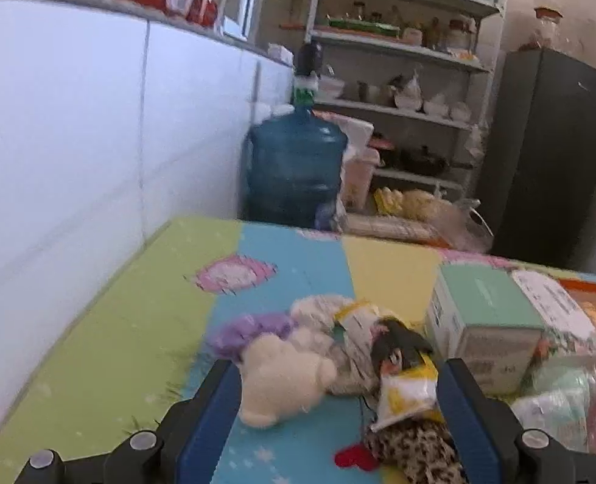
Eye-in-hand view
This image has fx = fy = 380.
Range to the spot at pixel x=513, y=422?
A: 3 inches
B: 2 inches
C: 5 inches
D: 8 inches
Answer: A
Straight-line distance, the spot at pixel x=301, y=336 to the spot at pixel x=109, y=84?
A: 21 inches
B: 11 inches
Answer: B
Okay, the spot at pixel x=301, y=336 versus the spot at pixel x=283, y=17: which one's closer to the camera?
A: the spot at pixel x=283, y=17
B: the spot at pixel x=301, y=336
Answer: B
Tell me how far into the scene the spot at pixel x=572, y=106 sits, measured from the camera.
A: 57 inches
B: 93 inches
C: 35 inches
Answer: A
Say the depth of the spot at pixel x=109, y=84.
A: 8 inches
B: 5 inches
C: 4 inches
D: 12 inches
Answer: D
Measure how far the spot at pixel x=283, y=17 and the spot at pixel x=142, y=408 are from each other.
A: 87 inches
B: 133 inches
Answer: A
Taking 3.3 inches as the threshold, is the spot at pixel x=142, y=408 beyond it from the camera?
A: No
B: Yes
Answer: B
